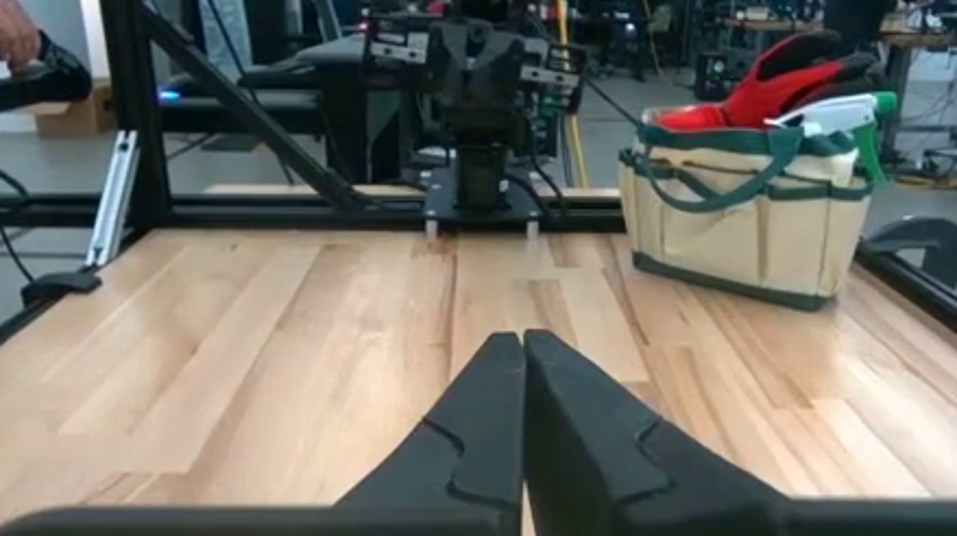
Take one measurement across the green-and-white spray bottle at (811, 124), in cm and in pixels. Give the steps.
Actual size ≈ 7.7 cm
Edges: (775, 119), (874, 134)
Apparent size = √((874 - 775)² + (134 - 119)²) = 100 px
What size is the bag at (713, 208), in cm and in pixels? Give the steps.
Actual size ≈ 19.5 cm
Edges: (622, 199), (862, 225)
Apparent size = √((862 - 622)² + (225 - 199)²) = 241 px
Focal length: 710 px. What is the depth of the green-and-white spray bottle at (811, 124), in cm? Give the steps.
Distance from the camera = focal length × actual size / apparent size = 710 × 7.7 / 100 = 54.7 cm
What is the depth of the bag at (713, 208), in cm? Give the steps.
Distance from the camera = focal length × actual size / apparent size = 710 × 19.5 / 241 = 57.4 cm
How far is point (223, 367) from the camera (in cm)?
48.8
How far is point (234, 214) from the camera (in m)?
0.774
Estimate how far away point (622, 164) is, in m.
0.648
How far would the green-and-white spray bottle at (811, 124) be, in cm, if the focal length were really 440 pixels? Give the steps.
Distance from the camera = focal length × actual size / apparent size = 440 × 7.7 / 100 = 33.9 cm
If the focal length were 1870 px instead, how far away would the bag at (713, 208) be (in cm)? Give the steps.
Distance from the camera = focal length × actual size / apparent size = 1870 × 19.5 / 241 = 151.3 cm
